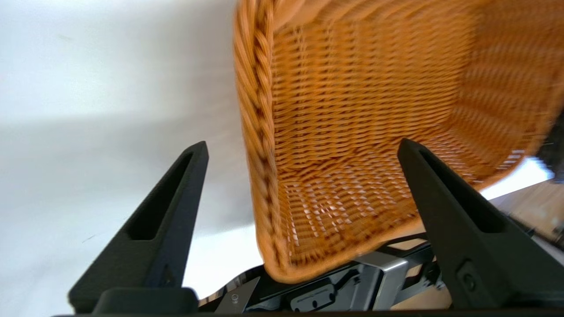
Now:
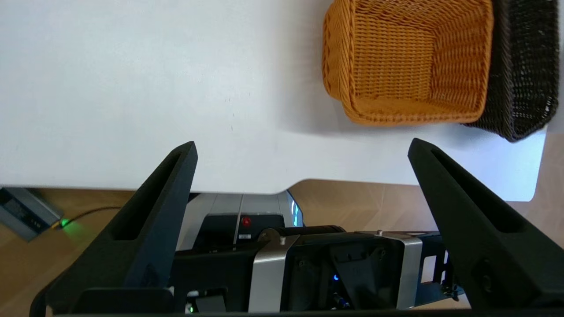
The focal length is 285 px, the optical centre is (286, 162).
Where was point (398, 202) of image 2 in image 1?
hidden
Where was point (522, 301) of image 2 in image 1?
on the gripper
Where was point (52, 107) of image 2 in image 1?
out of view
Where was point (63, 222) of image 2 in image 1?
hidden
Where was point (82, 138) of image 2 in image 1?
out of view
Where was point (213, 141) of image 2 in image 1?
hidden
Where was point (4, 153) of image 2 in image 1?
out of view
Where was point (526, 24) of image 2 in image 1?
out of view
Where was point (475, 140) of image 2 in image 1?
hidden
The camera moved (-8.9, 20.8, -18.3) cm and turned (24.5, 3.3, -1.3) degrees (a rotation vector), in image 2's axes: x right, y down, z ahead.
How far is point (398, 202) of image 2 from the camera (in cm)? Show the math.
Match in image 1: hidden, so can't triangulate
Depth ≈ 136.2 cm
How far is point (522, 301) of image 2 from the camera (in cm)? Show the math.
Match in image 1: it moves with the camera, so can't triangulate
Depth ≈ 6.4 cm
